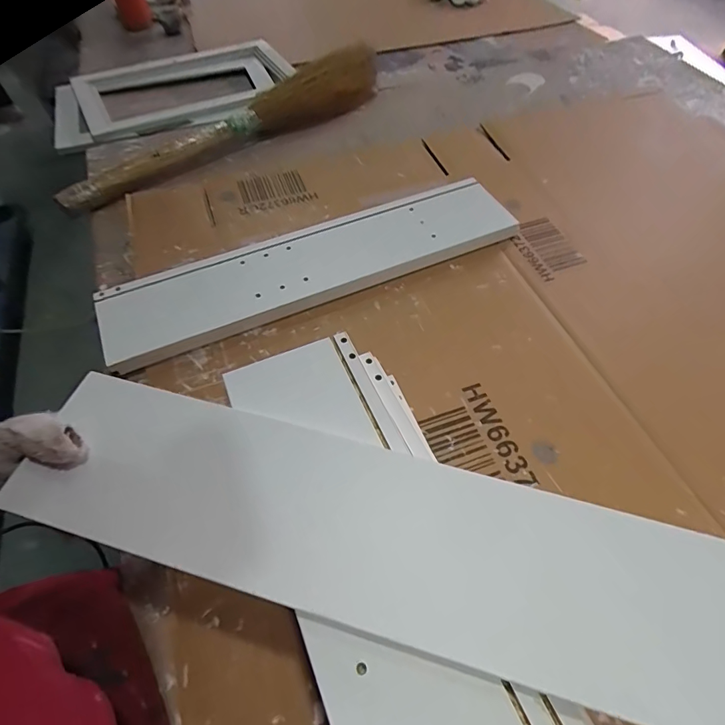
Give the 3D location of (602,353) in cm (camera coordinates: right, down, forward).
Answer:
(28.2, -1.1, 51.3)

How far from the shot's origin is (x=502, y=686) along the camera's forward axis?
26.5cm

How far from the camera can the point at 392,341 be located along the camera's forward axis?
0.537 metres

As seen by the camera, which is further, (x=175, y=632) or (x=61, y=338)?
(x=61, y=338)

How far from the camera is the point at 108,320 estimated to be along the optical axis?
1.839 ft

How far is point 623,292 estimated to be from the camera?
568 millimetres

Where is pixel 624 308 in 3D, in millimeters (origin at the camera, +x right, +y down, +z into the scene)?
(329, -67, 550)

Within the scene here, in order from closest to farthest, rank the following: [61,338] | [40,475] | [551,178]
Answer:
[40,475] → [551,178] → [61,338]

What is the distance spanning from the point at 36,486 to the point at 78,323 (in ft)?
4.141

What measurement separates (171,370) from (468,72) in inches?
34.46

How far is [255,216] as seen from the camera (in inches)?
26.10

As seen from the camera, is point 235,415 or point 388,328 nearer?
point 235,415

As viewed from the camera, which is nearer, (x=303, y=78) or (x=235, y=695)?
(x=235, y=695)

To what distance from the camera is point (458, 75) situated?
91.4 cm

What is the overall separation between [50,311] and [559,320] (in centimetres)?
152.8

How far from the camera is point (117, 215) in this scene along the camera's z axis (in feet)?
2.180

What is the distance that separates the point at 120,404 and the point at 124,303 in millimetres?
240

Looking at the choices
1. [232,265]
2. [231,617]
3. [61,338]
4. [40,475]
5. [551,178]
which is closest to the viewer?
[40,475]

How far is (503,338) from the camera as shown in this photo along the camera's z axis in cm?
53.6

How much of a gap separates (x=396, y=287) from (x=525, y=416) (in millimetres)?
231

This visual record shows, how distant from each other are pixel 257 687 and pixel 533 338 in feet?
1.466

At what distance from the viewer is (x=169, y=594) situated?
0.376 meters

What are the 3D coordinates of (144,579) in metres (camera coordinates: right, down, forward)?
(-0.188, 0.188, 0.378)
